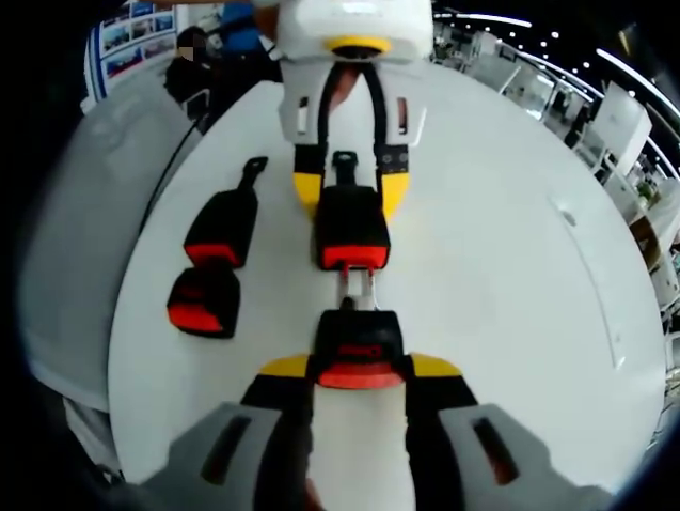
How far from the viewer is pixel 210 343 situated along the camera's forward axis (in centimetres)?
13.3

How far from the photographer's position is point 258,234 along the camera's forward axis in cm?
18.5

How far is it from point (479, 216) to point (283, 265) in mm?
200

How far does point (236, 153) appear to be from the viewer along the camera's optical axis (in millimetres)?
263

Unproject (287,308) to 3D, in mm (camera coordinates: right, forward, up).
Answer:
(-36, 150, -36)

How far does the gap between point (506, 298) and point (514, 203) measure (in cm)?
15.0

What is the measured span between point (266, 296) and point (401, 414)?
12.2cm

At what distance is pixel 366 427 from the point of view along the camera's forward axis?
0.11 metres

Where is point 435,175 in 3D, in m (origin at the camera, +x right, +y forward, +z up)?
(0.111, 0.237, 0.094)

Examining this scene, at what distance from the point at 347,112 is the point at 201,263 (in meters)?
0.33

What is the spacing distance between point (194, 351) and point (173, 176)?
0.832 feet

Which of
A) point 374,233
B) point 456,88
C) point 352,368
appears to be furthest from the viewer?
point 456,88

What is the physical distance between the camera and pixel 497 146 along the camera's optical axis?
31.4 centimetres

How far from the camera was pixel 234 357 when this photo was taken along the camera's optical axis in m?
0.13

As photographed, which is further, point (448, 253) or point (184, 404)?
point (448, 253)

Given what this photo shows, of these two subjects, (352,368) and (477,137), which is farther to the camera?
(477,137)

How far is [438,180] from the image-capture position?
0.23 metres

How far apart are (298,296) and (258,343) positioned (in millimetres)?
43

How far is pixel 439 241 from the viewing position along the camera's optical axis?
7.25 inches

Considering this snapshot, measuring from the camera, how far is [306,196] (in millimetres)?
166

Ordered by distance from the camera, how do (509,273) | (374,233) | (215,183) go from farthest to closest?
(215,183), (509,273), (374,233)

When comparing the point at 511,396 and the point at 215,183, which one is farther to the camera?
the point at 215,183

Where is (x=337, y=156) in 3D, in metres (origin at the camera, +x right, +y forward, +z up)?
(-0.003, 0.242, 0.113)
